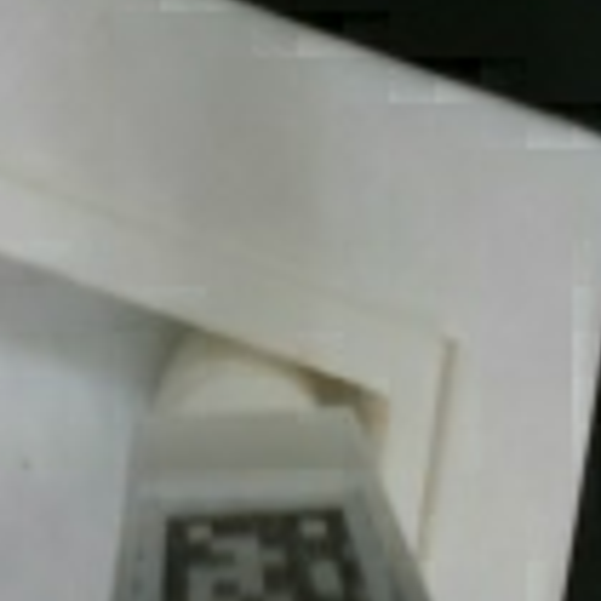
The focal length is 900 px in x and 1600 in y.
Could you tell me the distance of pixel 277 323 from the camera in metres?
0.130

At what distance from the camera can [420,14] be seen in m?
0.155

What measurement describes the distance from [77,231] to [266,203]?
27mm

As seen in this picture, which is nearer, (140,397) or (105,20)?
(105,20)

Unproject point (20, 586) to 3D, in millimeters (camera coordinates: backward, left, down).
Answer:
(-157, 50, 29)

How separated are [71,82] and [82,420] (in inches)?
1.68

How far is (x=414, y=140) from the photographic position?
0.421ft

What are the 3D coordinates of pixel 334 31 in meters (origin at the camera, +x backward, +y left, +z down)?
(-0.154, -0.006, -0.026)

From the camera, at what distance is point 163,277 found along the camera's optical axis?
12.8 cm

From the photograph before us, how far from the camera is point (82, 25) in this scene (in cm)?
12.3

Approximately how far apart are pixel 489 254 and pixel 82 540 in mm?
75

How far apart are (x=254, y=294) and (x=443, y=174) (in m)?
0.028

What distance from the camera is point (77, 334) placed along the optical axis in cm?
15.3

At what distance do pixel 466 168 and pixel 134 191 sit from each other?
0.047 m

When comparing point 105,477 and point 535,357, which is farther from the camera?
point 105,477

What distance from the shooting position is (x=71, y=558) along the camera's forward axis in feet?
0.516

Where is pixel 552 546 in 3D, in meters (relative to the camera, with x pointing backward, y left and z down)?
(-0.137, -0.037, 0.020)

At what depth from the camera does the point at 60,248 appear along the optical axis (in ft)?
0.414

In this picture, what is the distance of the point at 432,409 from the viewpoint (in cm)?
13.2

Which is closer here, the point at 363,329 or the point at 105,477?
the point at 363,329

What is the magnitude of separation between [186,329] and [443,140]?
49 mm
